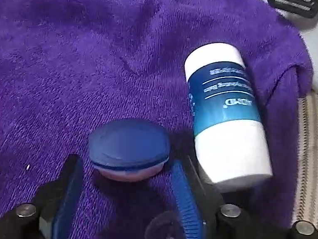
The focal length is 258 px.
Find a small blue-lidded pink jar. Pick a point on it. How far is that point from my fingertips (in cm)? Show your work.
Where the fingertips would meet: at (130, 166), depth ≈ 12.9 cm
Small blue-lidded pink jar: at (129, 153), depth ≈ 10.6 cm
Forward = object depth − fingertip depth = 10.6 − 12.9 = -2.3 cm
Right of the fingertips ≈ -0.1 cm
Down from the fingertips ≈ -1.3 cm
Total distance = √(forward² + right² + down²) = √((-2.3)² + (-0.1)² + (-1.3)²) = 2.6 cm
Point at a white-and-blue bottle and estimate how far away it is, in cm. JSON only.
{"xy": [222, 116], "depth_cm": 11.1}
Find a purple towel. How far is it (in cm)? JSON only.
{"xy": [80, 62], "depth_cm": 17.6}
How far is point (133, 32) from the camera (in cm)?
16.8
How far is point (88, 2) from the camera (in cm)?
17.1
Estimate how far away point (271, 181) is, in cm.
10.3
